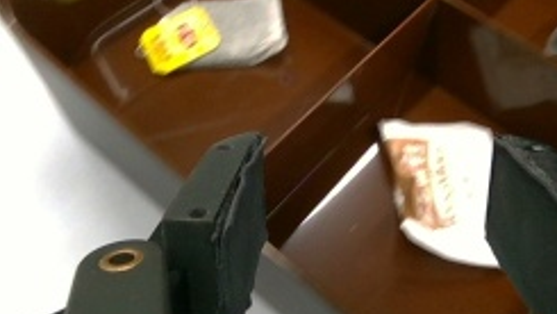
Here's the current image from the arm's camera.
What is the depth value of the white sachet at (444, 187) in cm?
19.1
How far does the camera sit from pixel (369, 149) in cm?
20.9
Give me the depth of pixel (355, 12). [cm]
23.2
How far is pixel (437, 176) from where the picture was taken in cm?
19.3
